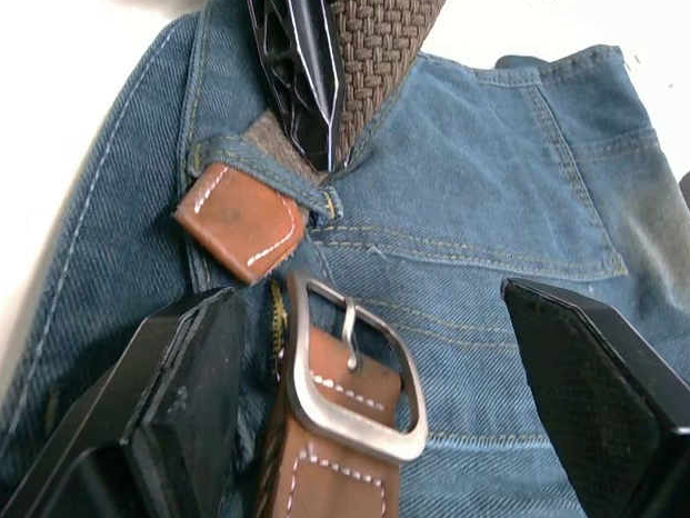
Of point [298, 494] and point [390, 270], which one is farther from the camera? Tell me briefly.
Point [390, 270] lies farther out.
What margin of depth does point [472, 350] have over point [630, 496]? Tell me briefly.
Something like 9.4 cm.
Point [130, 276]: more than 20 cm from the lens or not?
no
